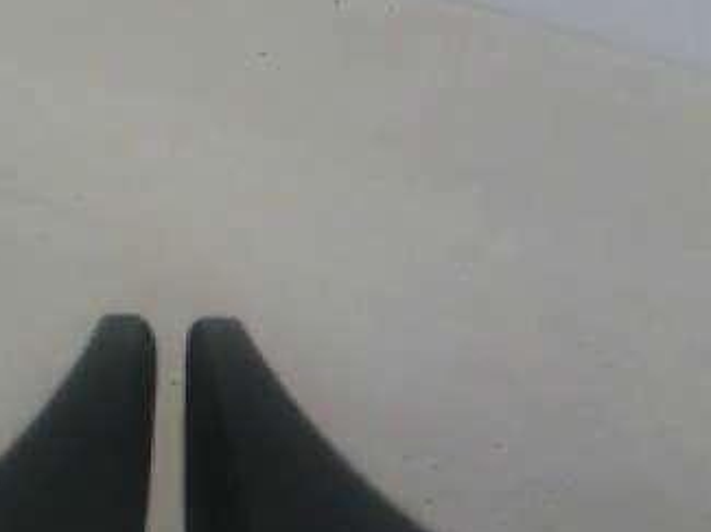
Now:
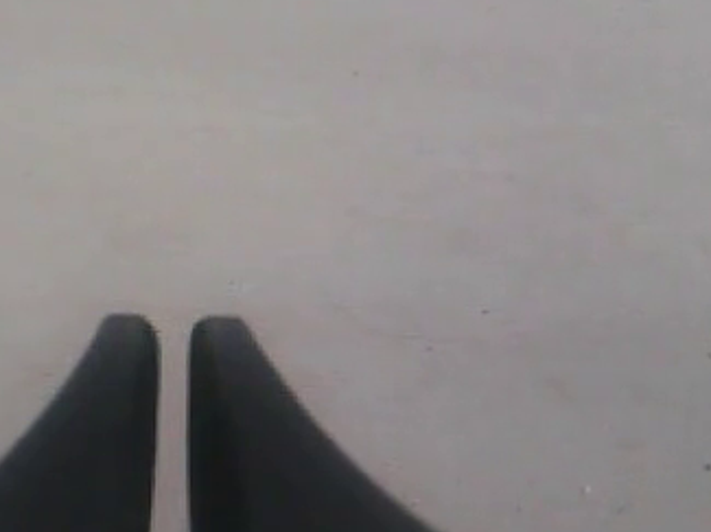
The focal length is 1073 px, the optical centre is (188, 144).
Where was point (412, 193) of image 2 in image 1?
[445, 307]
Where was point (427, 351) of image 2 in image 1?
[431, 466]
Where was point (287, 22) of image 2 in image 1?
[357, 110]
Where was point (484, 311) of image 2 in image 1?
[494, 442]
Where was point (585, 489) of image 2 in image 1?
out of view
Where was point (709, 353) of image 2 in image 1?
out of view
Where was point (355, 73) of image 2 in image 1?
[413, 176]
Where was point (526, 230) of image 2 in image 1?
[549, 372]
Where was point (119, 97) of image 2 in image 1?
[183, 142]
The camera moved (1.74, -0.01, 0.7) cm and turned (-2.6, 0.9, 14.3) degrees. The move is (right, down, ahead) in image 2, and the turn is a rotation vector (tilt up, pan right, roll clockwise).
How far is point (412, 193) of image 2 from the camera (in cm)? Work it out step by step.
Same point in image 1: (445, 307)
Lens distortion: small
With the camera's turn undone = (445, 307) rotated by (2.6, -0.9, -14.3) degrees = (452, 192)
Disparity in x = 452 - 412 = 40 px
Pixels from centre = 452 - 188 = 264 px
Depth = (focal length * move right - pixels from centre * move ahead) / disparity = (1073 * 1.74 - 264 * 0.7) / 40 = (1867.02 - 184.8) / 40 = 1682.22 / 40 = 42.1 cm
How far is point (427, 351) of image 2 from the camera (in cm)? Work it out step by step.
Same point in image 1: (431, 466)
Lens distortion: small
With the camera's turn undone = (431, 466) rotated by (2.6, -0.9, -14.3) degrees = (476, 346)
Disparity in x = 476 - 427 = 49 px
Pixels from centre = 476 - 188 = 288 px
Depth = (focal length * move right - pixels from centre * move ahead) / disparity = (1073 * 1.74 - 288 * 0.7) / 49 = (1867.02 - 201.6) / 49 = 1665.42 / 49 = 34.0 cm
